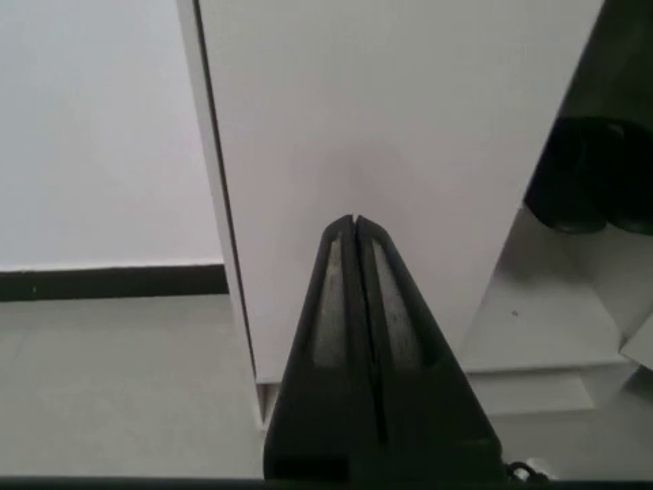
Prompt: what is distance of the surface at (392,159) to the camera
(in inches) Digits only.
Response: 12.2

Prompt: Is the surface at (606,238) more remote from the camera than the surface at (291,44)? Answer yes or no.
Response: Yes.

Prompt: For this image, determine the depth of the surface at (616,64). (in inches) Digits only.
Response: 21.7

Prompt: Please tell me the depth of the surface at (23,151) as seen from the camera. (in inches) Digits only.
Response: 22.3

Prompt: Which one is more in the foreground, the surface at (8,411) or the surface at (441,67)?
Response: surface at (441,67)

